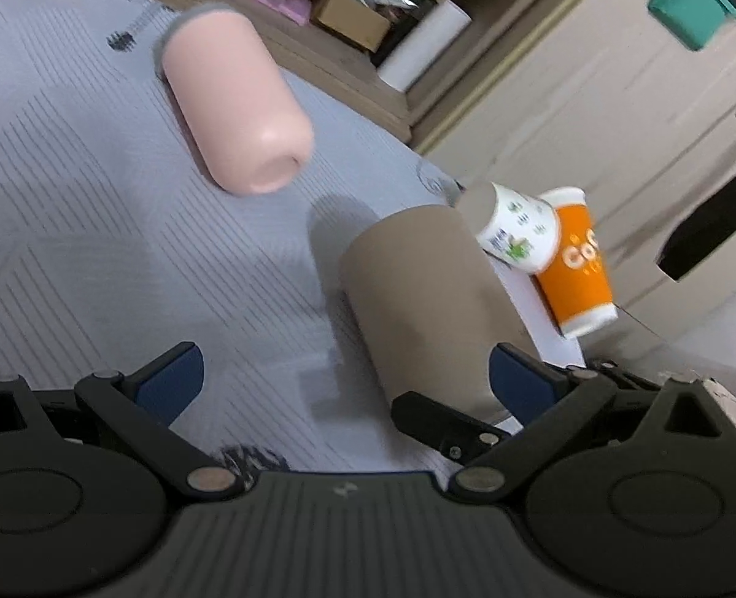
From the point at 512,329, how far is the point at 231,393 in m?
0.129

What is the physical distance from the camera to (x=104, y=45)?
8.75 inches

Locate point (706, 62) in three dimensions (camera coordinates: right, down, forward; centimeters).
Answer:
(55.3, -34.9, 50.8)

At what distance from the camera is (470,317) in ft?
0.662

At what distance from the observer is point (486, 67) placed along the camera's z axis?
1.919 ft

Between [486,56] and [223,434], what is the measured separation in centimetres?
63.2

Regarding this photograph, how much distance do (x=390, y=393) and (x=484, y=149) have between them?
560 mm

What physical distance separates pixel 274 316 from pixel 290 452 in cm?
6.7

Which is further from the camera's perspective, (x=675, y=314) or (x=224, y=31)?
(x=675, y=314)

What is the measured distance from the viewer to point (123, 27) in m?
0.241

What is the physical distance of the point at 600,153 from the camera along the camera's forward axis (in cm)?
66.5

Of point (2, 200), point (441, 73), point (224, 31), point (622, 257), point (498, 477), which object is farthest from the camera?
point (622, 257)

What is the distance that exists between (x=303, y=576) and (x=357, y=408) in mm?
176

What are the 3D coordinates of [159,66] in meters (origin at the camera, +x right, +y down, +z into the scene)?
(-0.134, -0.148, 0.246)

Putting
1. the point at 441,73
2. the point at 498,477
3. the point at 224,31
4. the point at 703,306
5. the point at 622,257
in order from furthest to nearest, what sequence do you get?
the point at 703,306
the point at 622,257
the point at 441,73
the point at 224,31
the point at 498,477

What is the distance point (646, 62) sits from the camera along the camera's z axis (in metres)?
0.526

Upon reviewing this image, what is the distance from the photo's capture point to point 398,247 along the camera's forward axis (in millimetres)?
217

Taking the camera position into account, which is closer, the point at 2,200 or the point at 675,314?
the point at 2,200

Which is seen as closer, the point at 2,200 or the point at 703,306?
the point at 2,200

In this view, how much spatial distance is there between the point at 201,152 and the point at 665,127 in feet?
2.432

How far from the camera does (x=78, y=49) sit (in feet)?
0.678

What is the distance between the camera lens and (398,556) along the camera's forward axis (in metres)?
0.050

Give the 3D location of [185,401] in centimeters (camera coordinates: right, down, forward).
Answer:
(-5.4, 3.2, 12.7)
